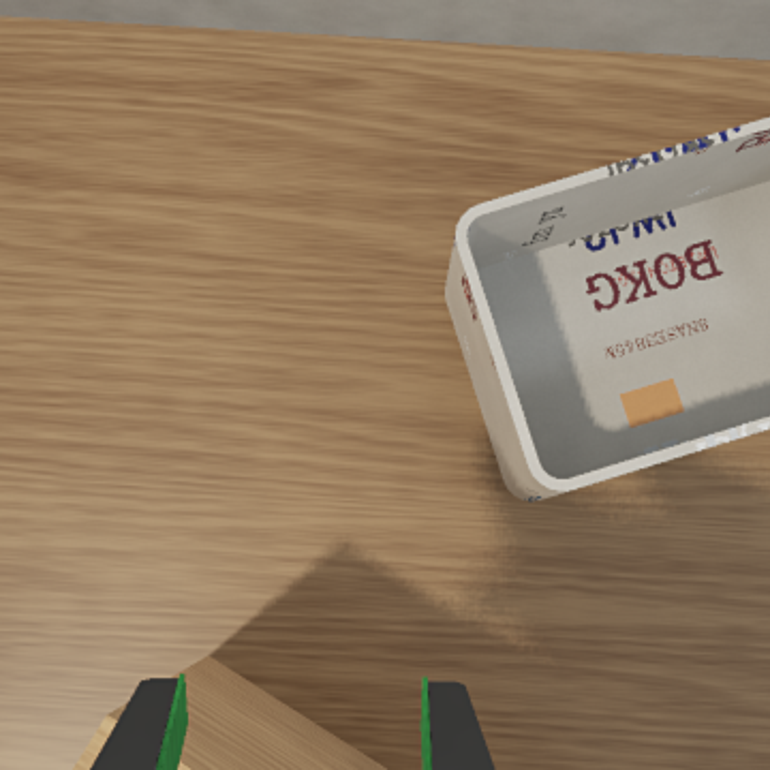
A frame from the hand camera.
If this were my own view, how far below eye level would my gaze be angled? 82 deg
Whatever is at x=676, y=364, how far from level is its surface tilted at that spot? 0 deg
